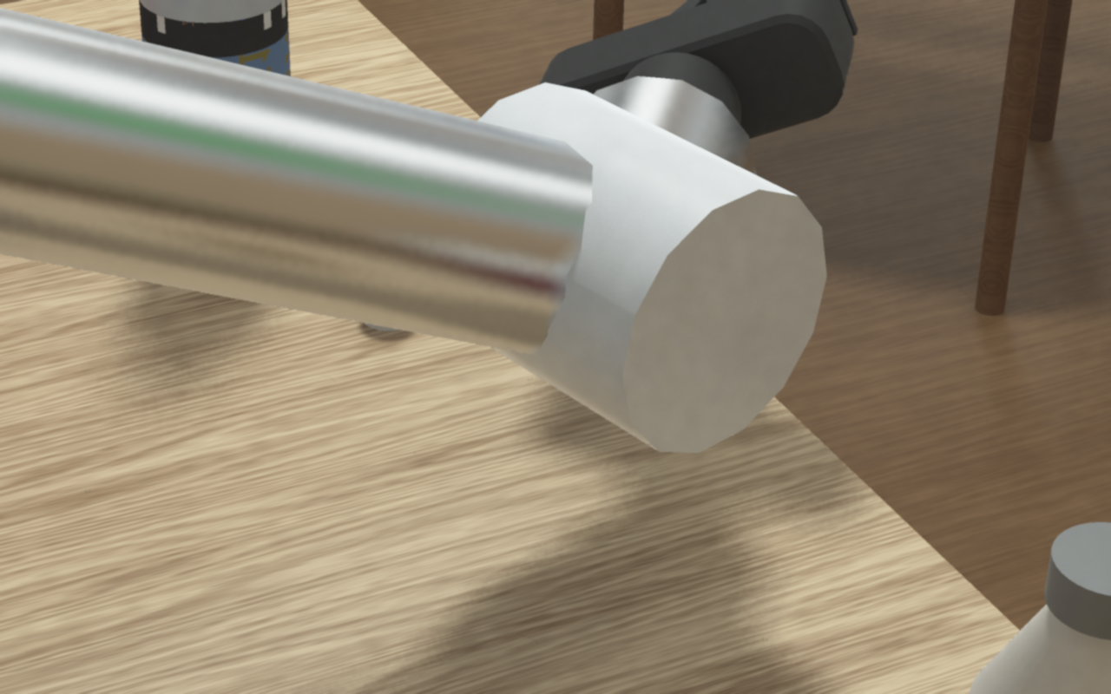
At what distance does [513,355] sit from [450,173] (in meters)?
0.09

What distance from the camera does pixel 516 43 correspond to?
8.843 feet

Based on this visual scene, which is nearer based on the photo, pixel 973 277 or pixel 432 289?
pixel 432 289

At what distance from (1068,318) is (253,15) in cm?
139.5

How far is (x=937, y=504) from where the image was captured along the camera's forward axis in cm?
193.6

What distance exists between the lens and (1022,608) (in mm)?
1820

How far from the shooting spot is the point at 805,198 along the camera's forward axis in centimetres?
238.8

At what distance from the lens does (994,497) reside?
1.95 m

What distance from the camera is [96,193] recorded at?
0.66 m

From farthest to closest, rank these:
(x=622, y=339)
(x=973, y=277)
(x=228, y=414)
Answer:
(x=973, y=277) → (x=228, y=414) → (x=622, y=339)

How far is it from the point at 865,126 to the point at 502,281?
186.5 centimetres

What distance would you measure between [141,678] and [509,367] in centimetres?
22.7

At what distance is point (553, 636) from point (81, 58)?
0.851ft

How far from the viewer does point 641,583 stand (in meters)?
0.82

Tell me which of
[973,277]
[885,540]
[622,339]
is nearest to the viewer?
[622,339]

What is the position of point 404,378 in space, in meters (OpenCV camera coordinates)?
(-0.060, 0.013, 0.927)

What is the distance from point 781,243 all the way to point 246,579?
0.738 feet

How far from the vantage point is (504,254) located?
0.71m

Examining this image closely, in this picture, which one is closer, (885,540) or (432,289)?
(432,289)

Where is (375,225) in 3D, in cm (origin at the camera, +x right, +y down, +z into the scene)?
(-5.3, -3.6, 69.1)

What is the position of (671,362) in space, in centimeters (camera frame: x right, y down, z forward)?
(3.6, 0.5, 72.3)

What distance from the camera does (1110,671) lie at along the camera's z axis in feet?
1.85

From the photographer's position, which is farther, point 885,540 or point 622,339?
point 885,540
